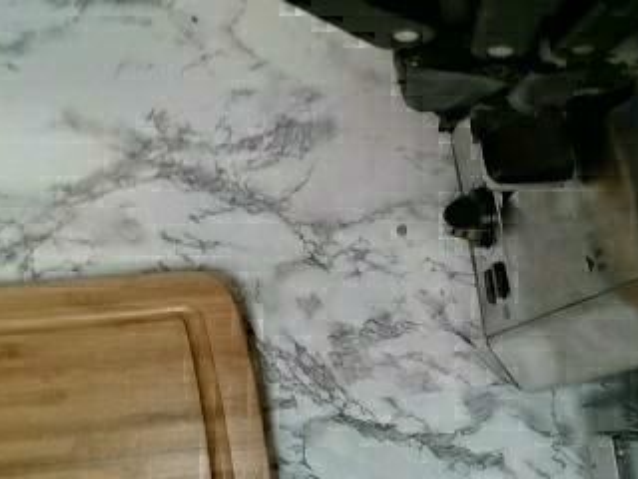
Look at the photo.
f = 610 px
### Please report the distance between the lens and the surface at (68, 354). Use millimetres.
Depth: 298 mm.

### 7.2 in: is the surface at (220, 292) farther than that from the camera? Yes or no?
Yes

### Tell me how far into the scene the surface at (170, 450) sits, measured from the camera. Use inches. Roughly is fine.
It's 11 in away.

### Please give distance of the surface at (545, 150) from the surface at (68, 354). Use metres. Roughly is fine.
About 0.23 m.

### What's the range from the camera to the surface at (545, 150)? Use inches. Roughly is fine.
The depth is 7 in.

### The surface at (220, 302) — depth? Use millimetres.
Its depth is about 305 mm.

